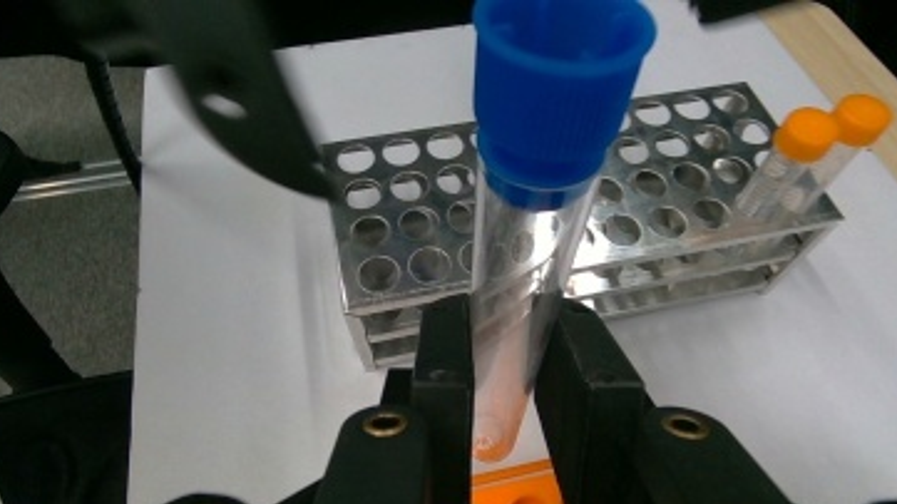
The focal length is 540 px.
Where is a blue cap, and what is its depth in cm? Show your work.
Location: (582, 31)
Endpoints: (475, 94), (629, 94)
Span in the image = 629 - 475 = 154 px
True span ≈ 1.3 cm
Depth = focal length × true span / span in the image = 540 × 1.3 / 154 = 4.6 cm
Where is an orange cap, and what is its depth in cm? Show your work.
Location: (860, 112)
Endpoints: (862, 95), (862, 145)
Span in the image = 145 - 95 = 50 px
True span ≈ 2.1 cm
Depth = focal length × true span / span in the image = 540 × 2.1 / 50 = 22.7 cm
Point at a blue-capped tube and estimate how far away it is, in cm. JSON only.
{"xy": [567, 105], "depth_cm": 4.5}
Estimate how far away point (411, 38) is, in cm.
43.4
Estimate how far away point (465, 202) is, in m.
0.26
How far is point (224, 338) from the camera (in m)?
0.31
